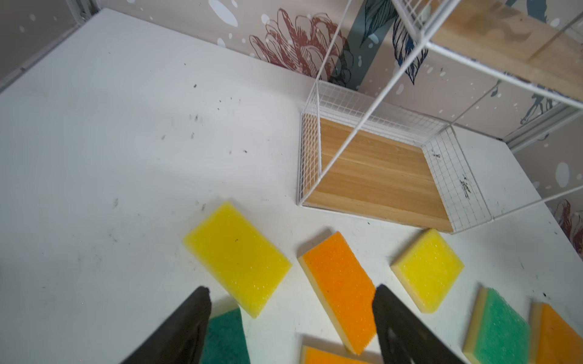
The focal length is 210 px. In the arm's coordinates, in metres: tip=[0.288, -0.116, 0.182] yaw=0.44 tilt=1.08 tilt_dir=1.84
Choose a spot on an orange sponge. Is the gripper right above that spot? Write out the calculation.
Orange sponge: at (341, 290)
Spot straight below the gripper: (243, 312)
Error right in the image ≈ 0.119 m
Error up in the image ≈ 0.023 m
Image right, in the arm's axes = (cos(yaw), sin(yaw)) = (cos(0.44), sin(0.44)) = (0.905, 0.426)
Image up, in the arm's axes = (-sin(yaw), cos(yaw)) = (-0.426, 0.905)
Move = error right × image right + error up × image up = 0.119 × (0.905, 0.426) + 0.023 × (-0.426, 0.905) = (0.098, 0.072) m
New position = tip + move = (0.288, -0.116) + (0.098, 0.072) = (0.386, -0.044) m
Length of the move = √(0.098² + 0.072²) = 0.122 m
Lined up (within 0.02 m)? 0.122 ≥ 0.02, so no
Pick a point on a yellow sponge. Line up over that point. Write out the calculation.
Yellow sponge: at (236, 256)
Spot straight below the gripper: (243, 312)
Error right in the image ≈ -0.015 m
Error up in the image ≈ 0.052 m
Image right, in the arm's axes = (cos(yaw), sin(yaw)) = (cos(0.44), sin(0.44)) = (0.905, 0.426)
Image up, in the arm's axes = (-sin(yaw), cos(yaw)) = (-0.426, 0.905)
Move = error right × image right + error up × image up = -0.015 × (0.905, 0.426) + 0.052 × (-0.426, 0.905) = (-0.036, 0.041) m
New position = tip + move = (0.288, -0.116) + (-0.036, 0.041) = (0.252, -0.075) m
Length of the move = √((-0.036)² + 0.041²) = 0.055 m
Lined up to begin with (within 0.02 m)? 0.055 ≥ 0.02, so no
